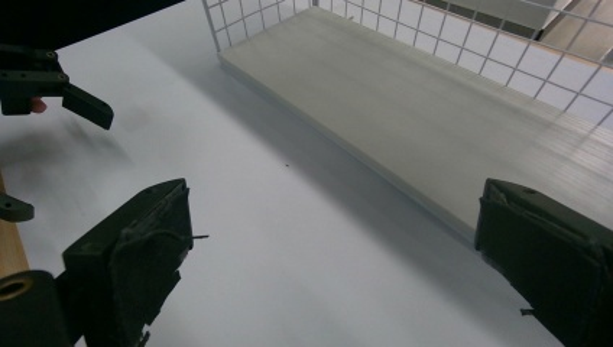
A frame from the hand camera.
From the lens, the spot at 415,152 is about 0.249 m away.
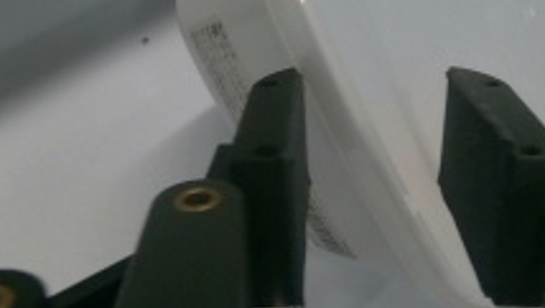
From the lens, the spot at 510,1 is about 0.135 m away.
